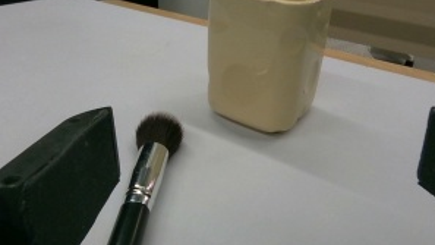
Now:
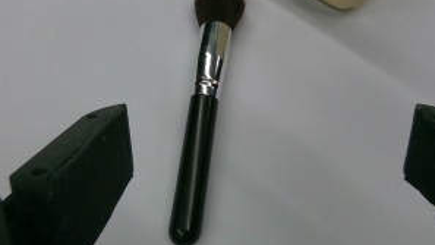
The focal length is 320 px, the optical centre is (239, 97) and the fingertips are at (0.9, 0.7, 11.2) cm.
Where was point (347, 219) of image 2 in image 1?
out of view
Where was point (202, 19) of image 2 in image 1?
[141, 143]
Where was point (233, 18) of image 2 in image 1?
[169, 140]
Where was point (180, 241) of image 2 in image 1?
out of view
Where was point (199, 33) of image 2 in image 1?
[137, 153]
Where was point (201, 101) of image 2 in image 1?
[130, 209]
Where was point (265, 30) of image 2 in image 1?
[203, 154]
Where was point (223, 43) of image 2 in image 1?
[159, 160]
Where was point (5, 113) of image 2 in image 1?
out of view
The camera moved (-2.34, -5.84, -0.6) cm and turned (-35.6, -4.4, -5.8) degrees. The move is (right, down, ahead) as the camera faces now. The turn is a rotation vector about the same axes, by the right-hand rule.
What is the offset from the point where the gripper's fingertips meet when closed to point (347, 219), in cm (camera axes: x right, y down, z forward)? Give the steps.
Same point in image 1: out of view, so can't triangulate
Depth by eye ≈ 17.3 cm
Right of the camera = (x - centre x) × depth / focal length = (347 - 239) × 17.3 / 320 = 5.8 cm
Down from the camera = (y - centre y) × depth / focal length = (219 - 97) × 17.3 / 320 = 6.6 cm
Offset = (right, down, depth) - fingertips = (5.8, 6.6, 17.3) - (0.9, 0.7, 11.2) = (4.9, 5.9, 6.1) cm
Would the fingertips close on that exact spot? no
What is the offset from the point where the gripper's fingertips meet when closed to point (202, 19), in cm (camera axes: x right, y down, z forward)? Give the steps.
Same point in image 1: (141, 143)
Lens distortion: small
With the camera's turn undone = (141, 143) rotated by (35.6, 4.4, 5.8) degrees = (164, -78)
Shift in y = -78 - 19 = -97 px
Pixels from centre = -78 - 97 = -175 px
Depth = (focal length × move down - pixels from centre × move ahead) / shift = (320 × (-5.84) - (-175) × (-0.6)) / (-97) = (-1868.8 - 105) / (-97) = -1973.8 / (-97) = 20.3 cm
Right of the camera = (x - centre x) × depth / focal length = (202 - 239) × 20.3 / 320 = -2.3 cm
Down from the camera = (y - centre y) × depth / focal length = (19 - 97) × 20.3 / 320 = -4.9 cm
Offset = (right, down, depth) - fingertips = (-2.3, -4.9, 20.3) - (0.9, 0.7, 11.2) = (-3.2, -5.6, 9.1) cm
Would the fingertips close on that exact spot? no
